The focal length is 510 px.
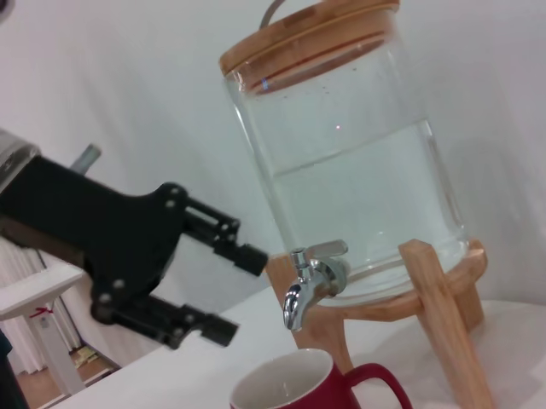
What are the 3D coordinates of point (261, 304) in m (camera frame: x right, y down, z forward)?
(-0.030, 0.165, 0.875)

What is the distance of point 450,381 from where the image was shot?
403 millimetres

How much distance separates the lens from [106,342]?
8.094ft

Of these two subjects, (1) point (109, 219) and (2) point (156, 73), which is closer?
(1) point (109, 219)

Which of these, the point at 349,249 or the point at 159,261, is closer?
the point at 159,261

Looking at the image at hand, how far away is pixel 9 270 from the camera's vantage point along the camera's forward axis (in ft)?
9.60

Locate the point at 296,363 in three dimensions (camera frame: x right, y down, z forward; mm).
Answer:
(14, 130, 431)

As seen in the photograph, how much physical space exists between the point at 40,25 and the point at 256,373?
137.4 cm

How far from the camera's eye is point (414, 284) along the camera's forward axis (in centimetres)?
38.9

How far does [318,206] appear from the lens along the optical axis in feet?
1.35

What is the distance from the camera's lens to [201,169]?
1.03m

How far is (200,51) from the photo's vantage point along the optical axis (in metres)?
0.89

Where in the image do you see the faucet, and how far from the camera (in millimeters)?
[311, 282], 410 millimeters

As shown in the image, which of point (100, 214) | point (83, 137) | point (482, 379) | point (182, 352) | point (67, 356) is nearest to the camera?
point (100, 214)

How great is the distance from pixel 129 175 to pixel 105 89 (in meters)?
0.22

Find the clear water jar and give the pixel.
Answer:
(358,179)

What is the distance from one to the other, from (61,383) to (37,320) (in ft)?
0.86

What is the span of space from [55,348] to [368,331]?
5.583ft

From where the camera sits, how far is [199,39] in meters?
0.88
